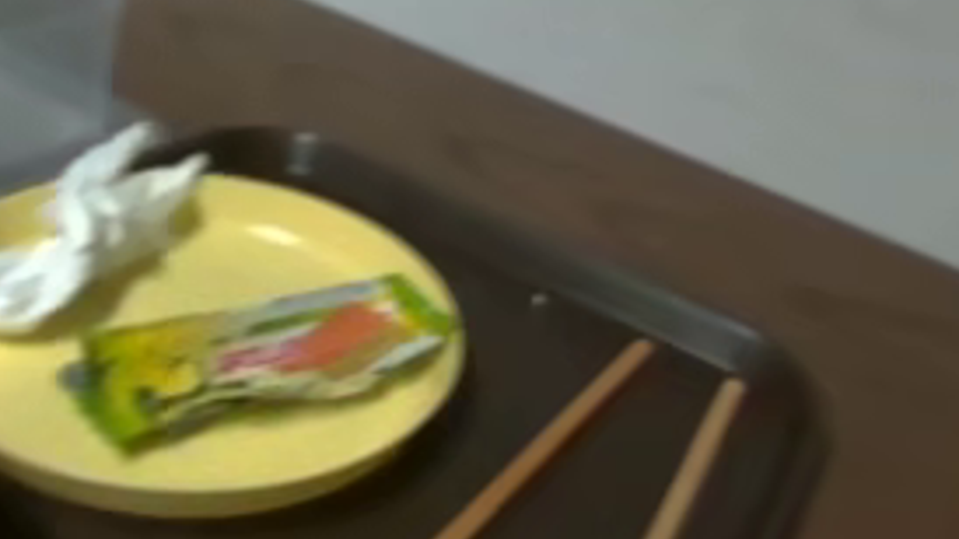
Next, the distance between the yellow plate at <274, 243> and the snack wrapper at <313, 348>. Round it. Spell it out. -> three inches
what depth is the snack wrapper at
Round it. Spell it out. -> sixteen inches
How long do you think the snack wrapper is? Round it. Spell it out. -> five inches
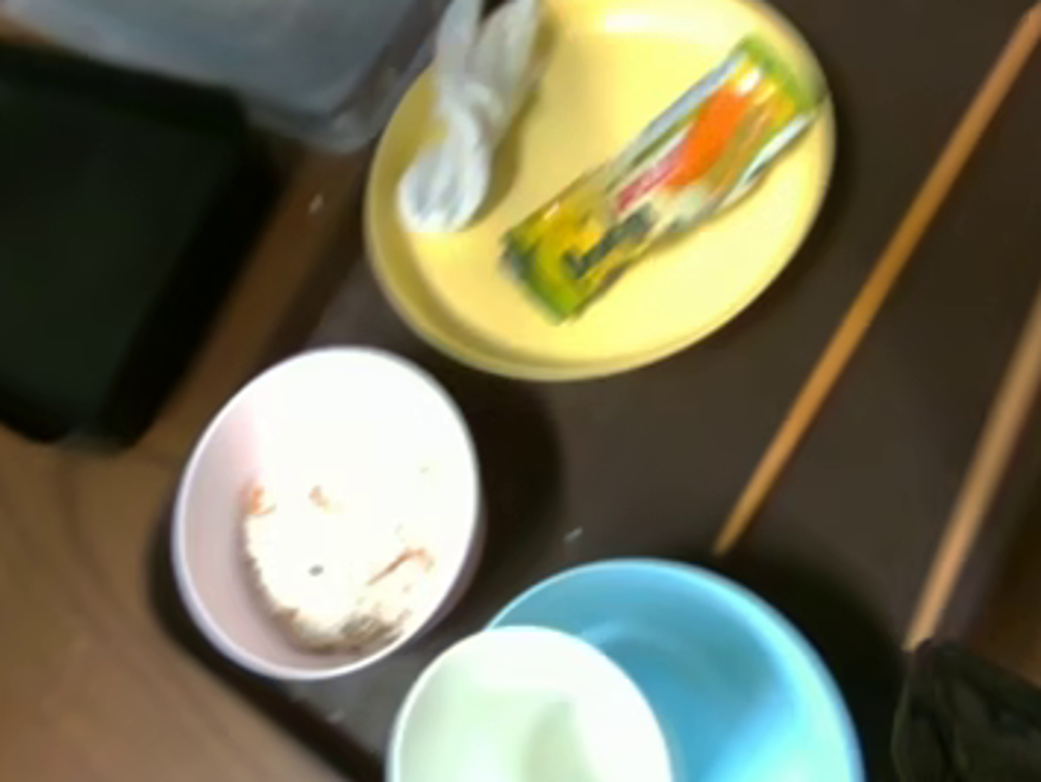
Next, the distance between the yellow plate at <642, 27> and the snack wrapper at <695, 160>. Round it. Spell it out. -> three inches
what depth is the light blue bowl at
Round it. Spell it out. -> twelve inches
